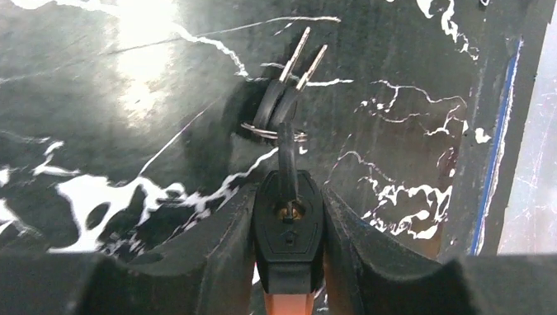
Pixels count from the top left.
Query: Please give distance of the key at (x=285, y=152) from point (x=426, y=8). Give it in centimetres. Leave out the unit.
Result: 14.1
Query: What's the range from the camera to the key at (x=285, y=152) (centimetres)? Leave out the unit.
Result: 12.5
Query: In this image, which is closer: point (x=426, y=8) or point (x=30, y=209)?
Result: point (x=30, y=209)
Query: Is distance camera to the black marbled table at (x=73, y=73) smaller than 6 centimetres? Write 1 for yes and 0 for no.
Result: 0
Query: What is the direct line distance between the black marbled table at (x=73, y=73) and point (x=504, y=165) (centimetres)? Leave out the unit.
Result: 34.7
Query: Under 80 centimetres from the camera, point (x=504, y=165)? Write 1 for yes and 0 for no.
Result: 1
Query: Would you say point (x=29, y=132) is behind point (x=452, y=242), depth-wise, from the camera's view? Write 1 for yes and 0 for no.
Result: 0
